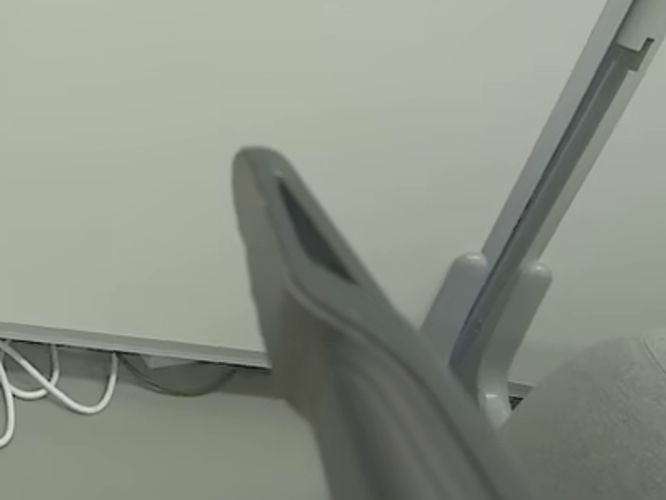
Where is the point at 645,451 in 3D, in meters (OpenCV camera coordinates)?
(0.198, 0.128, 0.625)

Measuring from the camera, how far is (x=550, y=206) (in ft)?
3.08

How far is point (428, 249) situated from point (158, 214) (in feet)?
0.97

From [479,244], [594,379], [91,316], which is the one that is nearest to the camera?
[594,379]

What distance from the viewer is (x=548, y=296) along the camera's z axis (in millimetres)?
1019

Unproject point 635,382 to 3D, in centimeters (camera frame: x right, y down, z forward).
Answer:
(20.7, 8.9, 66.5)

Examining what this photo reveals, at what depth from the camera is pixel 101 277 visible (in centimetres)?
79.5

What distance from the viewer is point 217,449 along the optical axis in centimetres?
88.9

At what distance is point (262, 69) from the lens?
28.65 inches

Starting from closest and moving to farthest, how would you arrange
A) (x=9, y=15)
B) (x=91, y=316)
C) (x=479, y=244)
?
(x=9, y=15)
(x=91, y=316)
(x=479, y=244)

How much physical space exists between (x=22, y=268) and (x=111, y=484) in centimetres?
22.2

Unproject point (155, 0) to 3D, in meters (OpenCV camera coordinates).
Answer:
(-0.144, -0.209, 0.655)

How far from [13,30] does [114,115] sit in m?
0.12

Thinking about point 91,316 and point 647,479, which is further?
point 91,316

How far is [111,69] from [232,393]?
0.44 m

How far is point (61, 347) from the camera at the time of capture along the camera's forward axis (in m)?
0.91

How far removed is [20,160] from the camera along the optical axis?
693 mm

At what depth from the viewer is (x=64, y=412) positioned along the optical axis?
834 millimetres

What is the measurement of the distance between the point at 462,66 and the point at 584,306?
0.37 m

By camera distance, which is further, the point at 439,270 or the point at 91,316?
the point at 439,270

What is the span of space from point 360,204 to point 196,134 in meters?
0.19

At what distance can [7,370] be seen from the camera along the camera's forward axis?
0.84 meters
